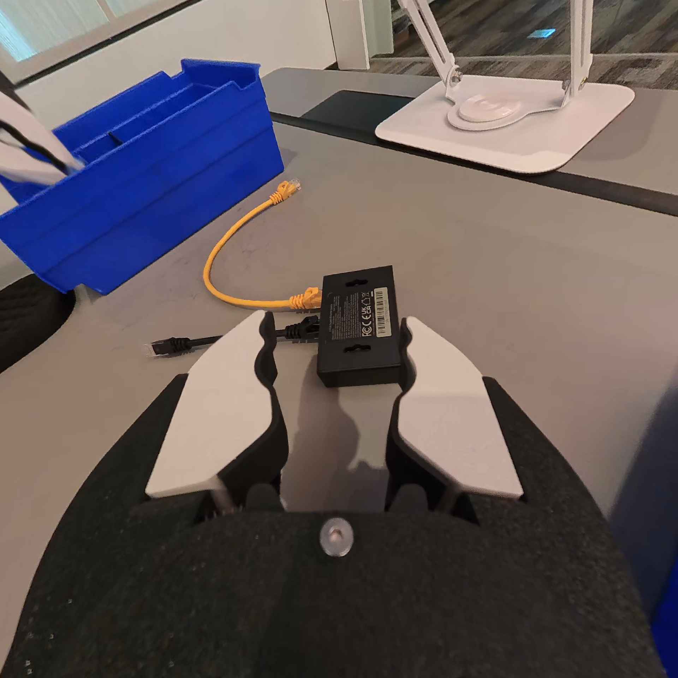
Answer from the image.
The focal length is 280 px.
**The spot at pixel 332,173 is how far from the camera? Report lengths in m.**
That's 0.342 meters.

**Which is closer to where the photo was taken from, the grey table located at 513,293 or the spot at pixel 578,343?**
The spot at pixel 578,343 is in front.

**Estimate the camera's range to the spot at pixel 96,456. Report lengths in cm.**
Roughly 20.8 centimeters.

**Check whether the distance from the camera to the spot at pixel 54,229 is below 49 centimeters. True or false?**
true

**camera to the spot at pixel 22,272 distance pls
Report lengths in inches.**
Roughly 15.5 inches.

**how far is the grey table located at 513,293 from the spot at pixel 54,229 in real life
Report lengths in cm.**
Roughly 38.5 centimeters in a straight line.

